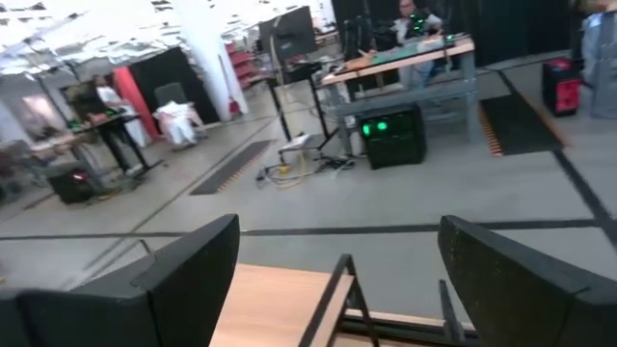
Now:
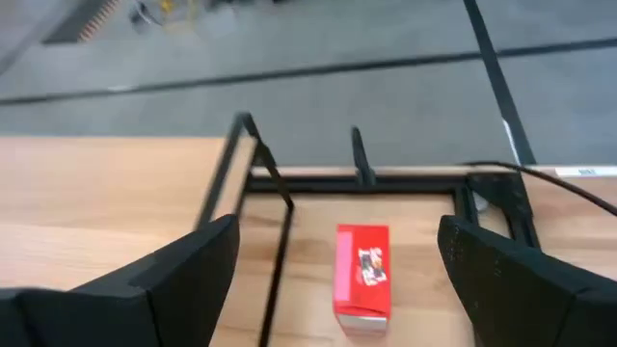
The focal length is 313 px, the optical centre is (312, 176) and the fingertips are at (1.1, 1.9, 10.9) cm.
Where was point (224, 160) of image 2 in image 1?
[328, 290]
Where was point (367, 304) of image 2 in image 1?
out of view
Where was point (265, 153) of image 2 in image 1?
[360, 290]
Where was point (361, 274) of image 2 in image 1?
out of view
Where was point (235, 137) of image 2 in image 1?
[339, 273]
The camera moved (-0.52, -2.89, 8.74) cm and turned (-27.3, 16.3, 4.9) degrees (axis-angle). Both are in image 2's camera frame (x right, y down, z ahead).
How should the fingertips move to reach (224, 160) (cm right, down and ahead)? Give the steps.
Match in image 1: (328, 290)
Lens distortion: small
With the camera's turn undone = (328, 290) rotated by (27.3, -16.3, -4.9) degrees = (241, 138)
Disparity in y = 138 - 160 = -22 px
Pixels from centre = 138 - 176 = -38 px
Depth = (focal length × move down - pixels from centre × move ahead) / disparity = (313 × (-2.89) - (-38) × 8.74) / (-22) = (-904.57 - (-332.12)) / (-22) = -572.45 / (-22) = 26.0 cm
Right of the camera = (x - centre x) × depth / focal length = (224 - 312) × 26.0 / 313 = -7.3 cm
Down from the camera = (y - centre y) × depth / focal length = (160 - 176) × 26.0 / 313 = -1.3 cm
Offset = (right, down, depth) - fingertips = (-7.3, -1.3, 26.0) - (1.1, 1.9, 10.9) = (-8.4, -3.2, 15.1) cm
Between the fingers? no
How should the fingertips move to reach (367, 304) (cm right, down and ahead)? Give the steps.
Match in image 1: out of view, so can't triangulate
Depth by eye ≈ 23.1 cm
Right of the camera = (x - centre x) × depth / focal length = (367 - 312) × 23.1 / 313 = 4.1 cm
Down from the camera = (y - centre y) × depth / focal length = (304 - 176) × 23.1 / 313 = 9.4 cm
Offset = (right, down, depth) - fingertips = (4.1, 9.4, 23.1) - (1.1, 1.9, 10.9) = (3.0, 7.5, 12.2) cm
Between the fingers? no
